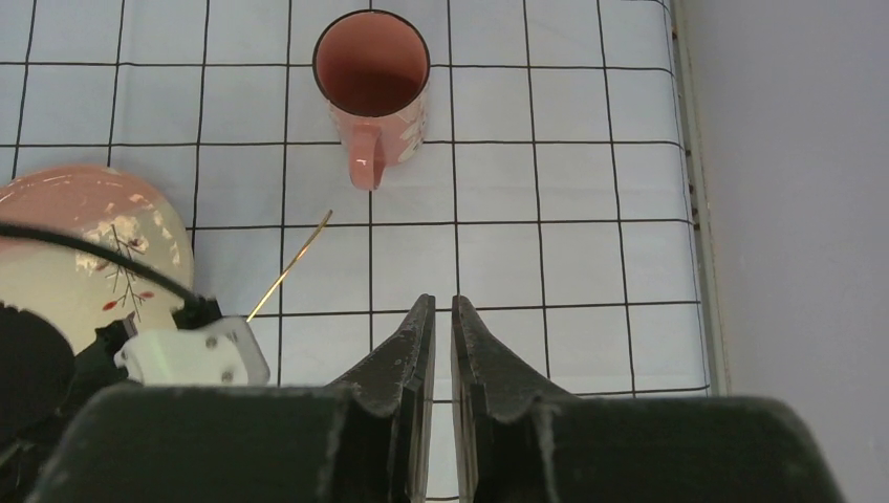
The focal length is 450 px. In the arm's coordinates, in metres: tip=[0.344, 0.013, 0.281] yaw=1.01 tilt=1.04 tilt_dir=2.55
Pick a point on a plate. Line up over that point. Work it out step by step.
Plate: pixel (84, 199)
Going straight down, the gripper lands at: (426, 313)
Gap right in the image ≈ -0.312 m
Gap up in the image ≈ 0.100 m
Image right, in the arm's axes = (cos(yaw), sin(yaw)) = (cos(1.01), sin(1.01)) = (0.532, 0.847)
Image up, in the arm's axes = (-sin(yaw), cos(yaw)) = (-0.847, 0.532)
Move = gap right × image right + gap up × image up = -0.312 × (0.532, 0.847) + 0.100 × (-0.847, 0.532) = (-0.251, -0.211) m
New position = tip + move = (0.344, 0.013) + (-0.251, -0.211) = (0.093, -0.198) m
Length of the move = √((-0.251)² + (-0.211)²) = 0.328 m
Lined up to begin with (within 0.02 m)? 0.328 ≥ 0.02, so no
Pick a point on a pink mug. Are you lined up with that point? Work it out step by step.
Pink mug: pixel (371, 51)
Going straight down, the gripper lands at: (426, 313)
Gap right in the image ≈ -0.048 m
Gap up in the image ≈ 0.212 m
Image right, in the arm's axes = (cos(yaw), sin(yaw)) = (cos(1.01), sin(1.01)) = (0.532, 0.847)
Image up, in the arm's axes = (-sin(yaw), cos(yaw)) = (-0.847, 0.532)
Move = gap right × image right + gap up × image up = -0.048 × (0.532, 0.847) + 0.212 × (-0.847, 0.532) = (-0.205, 0.072) m
New position = tip + move = (0.344, 0.013) + (-0.205, 0.072) = (0.139, 0.085) m
Length of the move = √((-0.205)² + 0.072²) = 0.217 m
Lined up (within 0.02 m)? 0.217 ≥ 0.02, so no
